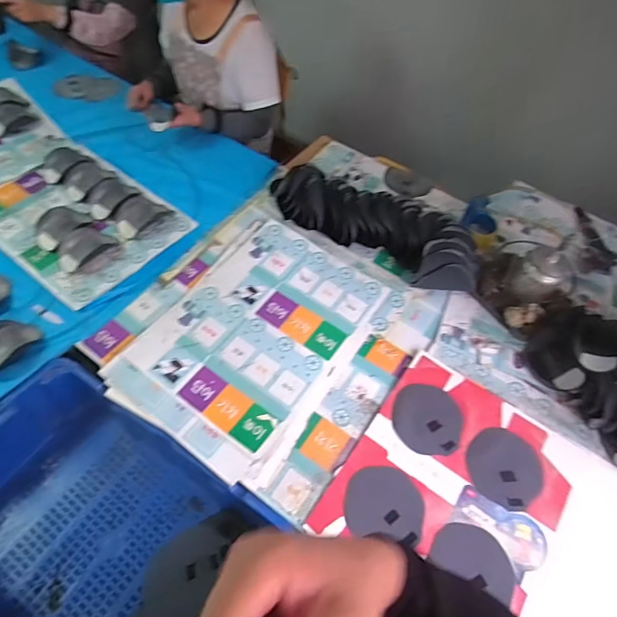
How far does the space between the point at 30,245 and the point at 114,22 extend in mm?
1200

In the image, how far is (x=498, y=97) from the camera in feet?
4.91

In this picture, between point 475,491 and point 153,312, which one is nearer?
point 475,491

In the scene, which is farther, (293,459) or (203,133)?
(203,133)

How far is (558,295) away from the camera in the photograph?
3.659ft

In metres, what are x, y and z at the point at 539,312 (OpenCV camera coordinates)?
(0.568, 0.011, 1.069)

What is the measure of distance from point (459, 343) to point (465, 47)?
122.3 cm

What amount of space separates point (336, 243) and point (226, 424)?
1.939ft

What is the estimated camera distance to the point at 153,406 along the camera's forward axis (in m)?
0.93

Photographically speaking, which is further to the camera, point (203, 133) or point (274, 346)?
point (203, 133)

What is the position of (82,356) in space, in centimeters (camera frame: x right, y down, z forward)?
(-52.2, 11.1, 100.2)

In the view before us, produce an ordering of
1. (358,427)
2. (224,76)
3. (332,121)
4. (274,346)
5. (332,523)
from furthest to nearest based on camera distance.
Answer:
(332,121) → (224,76) → (274,346) → (358,427) → (332,523)

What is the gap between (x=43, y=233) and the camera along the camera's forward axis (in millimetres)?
1180

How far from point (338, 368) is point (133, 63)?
1953 millimetres

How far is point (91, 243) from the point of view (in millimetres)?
1169

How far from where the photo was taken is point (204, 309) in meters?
1.06

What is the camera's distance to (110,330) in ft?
3.39

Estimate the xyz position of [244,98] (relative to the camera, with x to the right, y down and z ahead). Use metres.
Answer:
(-0.223, -0.739, 1.527)

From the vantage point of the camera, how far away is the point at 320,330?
3.443 ft

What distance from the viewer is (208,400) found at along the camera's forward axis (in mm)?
934

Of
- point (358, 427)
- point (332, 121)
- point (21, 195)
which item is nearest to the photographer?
point (358, 427)

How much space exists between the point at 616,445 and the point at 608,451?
0.072 ft

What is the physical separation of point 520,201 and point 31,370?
1.46 meters
